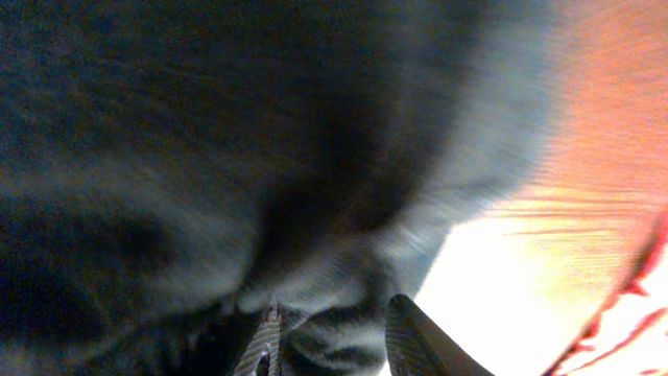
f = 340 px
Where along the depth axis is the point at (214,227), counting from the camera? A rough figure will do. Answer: around 4 in
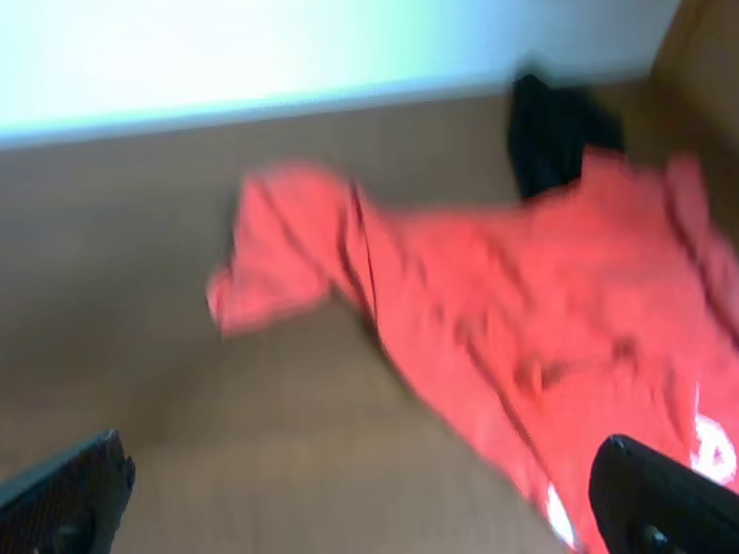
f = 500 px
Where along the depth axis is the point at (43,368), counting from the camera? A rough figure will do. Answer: around 18 in
